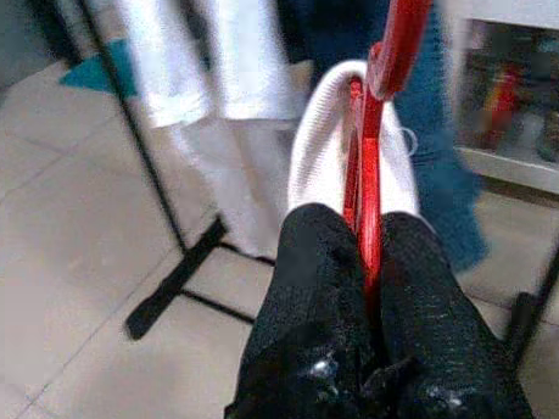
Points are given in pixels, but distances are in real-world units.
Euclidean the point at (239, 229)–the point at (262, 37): 0.403 meters
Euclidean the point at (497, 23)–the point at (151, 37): 0.736 meters
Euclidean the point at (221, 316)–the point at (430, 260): 0.974 meters
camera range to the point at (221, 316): 1.018 meters
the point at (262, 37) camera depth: 0.413 meters
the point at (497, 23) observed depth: 0.923 meters
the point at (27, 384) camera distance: 0.975 meters
